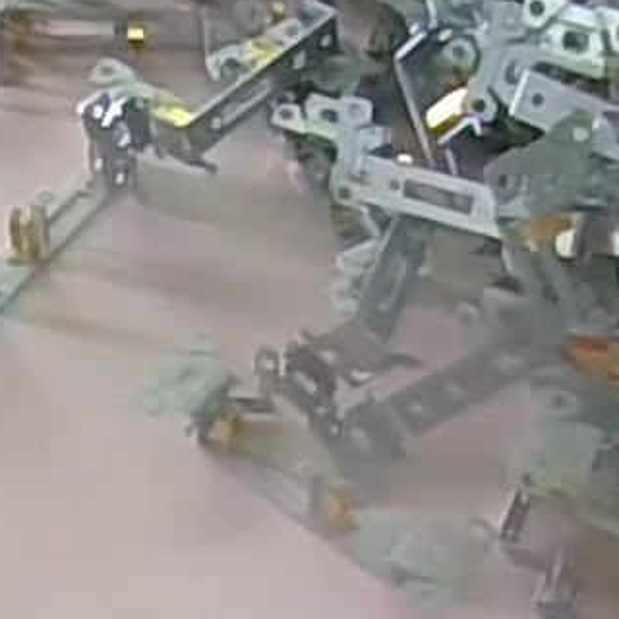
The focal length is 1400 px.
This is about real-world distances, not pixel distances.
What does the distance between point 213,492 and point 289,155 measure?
129 millimetres

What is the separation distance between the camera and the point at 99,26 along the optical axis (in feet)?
1.618

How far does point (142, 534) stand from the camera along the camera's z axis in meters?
0.392

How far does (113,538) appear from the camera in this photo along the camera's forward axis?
0.392 m

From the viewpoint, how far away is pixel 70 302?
431 millimetres

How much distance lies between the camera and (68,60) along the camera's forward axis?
49.0 centimetres

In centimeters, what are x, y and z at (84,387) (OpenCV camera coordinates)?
(-6.7, 2.3, 41.6)

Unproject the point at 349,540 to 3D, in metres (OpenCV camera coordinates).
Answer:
(0.011, 0.065, 0.392)

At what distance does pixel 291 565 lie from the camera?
381mm

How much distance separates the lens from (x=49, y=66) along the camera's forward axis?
0.488 metres

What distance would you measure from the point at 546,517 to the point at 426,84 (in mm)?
151

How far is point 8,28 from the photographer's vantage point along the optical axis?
1.597 ft

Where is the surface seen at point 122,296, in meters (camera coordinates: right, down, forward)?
(-0.057, -0.004, 0.433)

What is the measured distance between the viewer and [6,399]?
0.416 meters

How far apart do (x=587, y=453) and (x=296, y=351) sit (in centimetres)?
8.1

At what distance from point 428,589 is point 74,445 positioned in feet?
0.375
